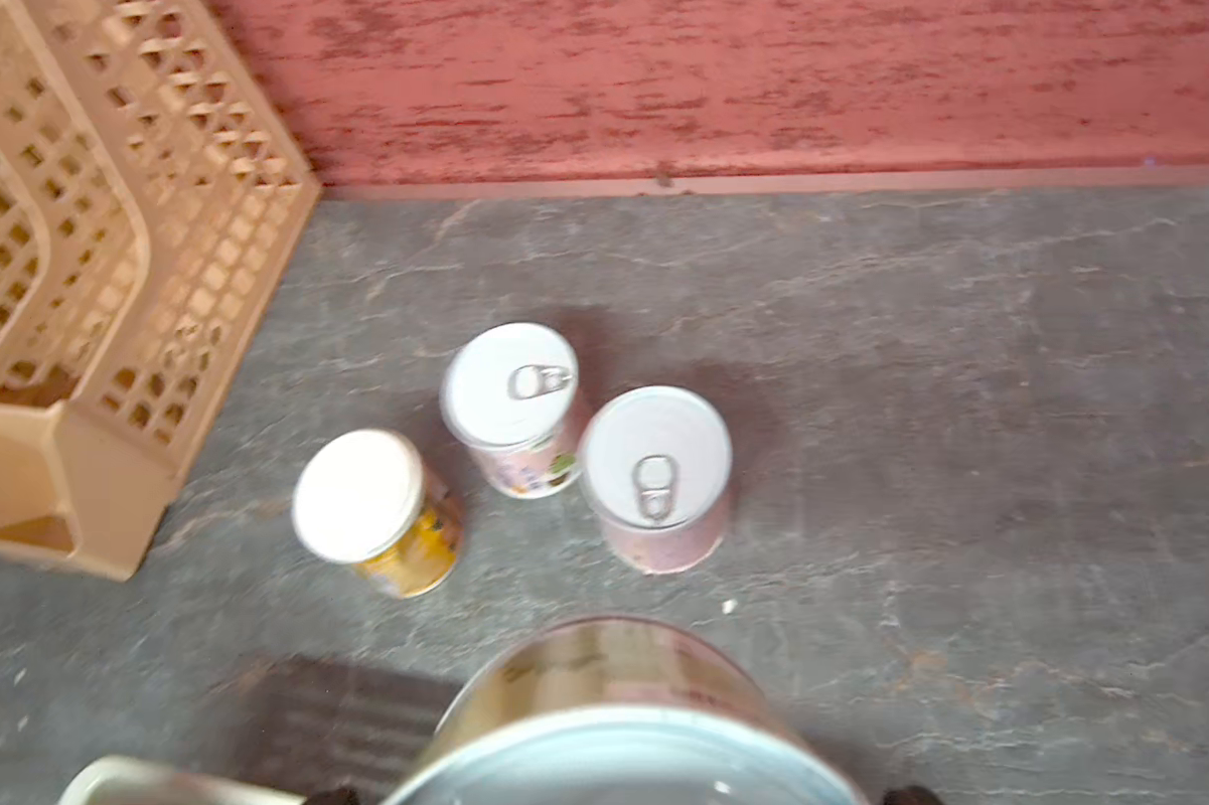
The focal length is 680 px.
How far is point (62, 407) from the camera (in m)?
0.374
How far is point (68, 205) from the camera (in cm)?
44.7
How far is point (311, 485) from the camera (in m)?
0.349
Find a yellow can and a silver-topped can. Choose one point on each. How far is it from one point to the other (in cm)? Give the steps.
Yellow can: at (373, 511), depth ~ 33.7 cm
Silver-topped can: at (514, 397), depth ~ 36.9 cm
Difference in the image plane ~ 8.5 cm
Depth difference = 36.9 - 33.7 = 3.2 cm
Straight-line distance = sqrt(difference in the image plane**2 + depth difference**2) = sqrt(8.5**2 + 3.2**2) = 9.1 cm
